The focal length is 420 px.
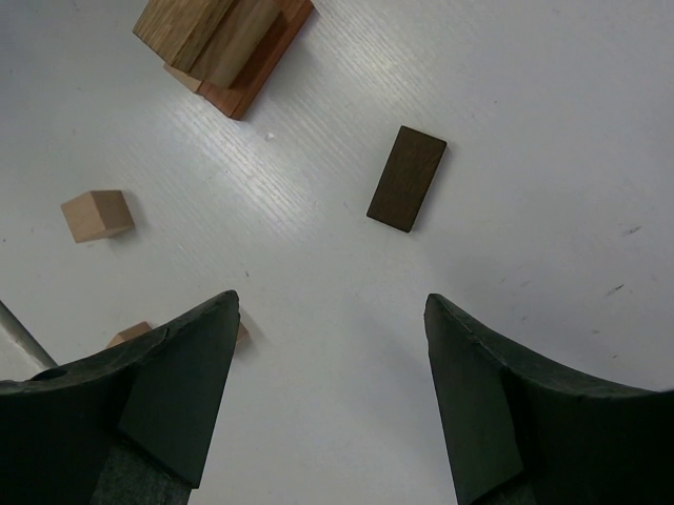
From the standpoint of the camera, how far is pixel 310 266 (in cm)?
29.2

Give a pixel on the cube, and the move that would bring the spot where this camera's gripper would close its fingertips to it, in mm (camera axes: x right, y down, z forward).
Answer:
[96,216], offset (-171, -43, 141)

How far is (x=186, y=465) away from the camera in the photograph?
0.103 meters

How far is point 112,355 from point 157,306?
25.7 centimetres

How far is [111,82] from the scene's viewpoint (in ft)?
0.997

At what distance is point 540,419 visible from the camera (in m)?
0.060

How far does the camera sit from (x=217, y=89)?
0.271 metres

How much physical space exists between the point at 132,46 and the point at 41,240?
177mm

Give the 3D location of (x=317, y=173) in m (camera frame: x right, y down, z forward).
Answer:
(-0.019, -0.052, 0.280)

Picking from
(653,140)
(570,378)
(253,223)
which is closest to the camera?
(570,378)

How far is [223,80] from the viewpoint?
0.843 feet

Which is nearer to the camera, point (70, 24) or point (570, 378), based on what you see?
point (570, 378)

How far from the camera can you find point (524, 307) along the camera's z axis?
0.264 metres

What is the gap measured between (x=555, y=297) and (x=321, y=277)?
0.152 m

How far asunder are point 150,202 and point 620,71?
1.054ft

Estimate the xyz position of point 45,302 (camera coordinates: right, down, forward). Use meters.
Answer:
(-0.257, 0.045, 0.351)

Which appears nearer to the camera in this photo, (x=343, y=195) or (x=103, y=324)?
(x=343, y=195)

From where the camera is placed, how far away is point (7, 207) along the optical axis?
344 mm
